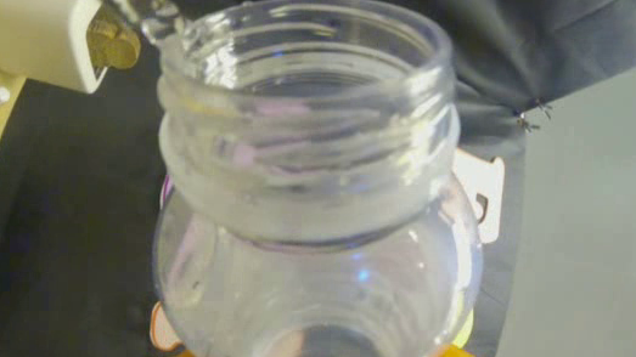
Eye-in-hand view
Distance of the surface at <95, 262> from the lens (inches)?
24.9 inches.
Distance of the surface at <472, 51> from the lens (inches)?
41.4 inches.
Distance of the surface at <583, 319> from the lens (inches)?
45.3 inches.
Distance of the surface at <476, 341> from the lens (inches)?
37.7 inches.
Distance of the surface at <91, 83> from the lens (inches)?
18.0 inches.
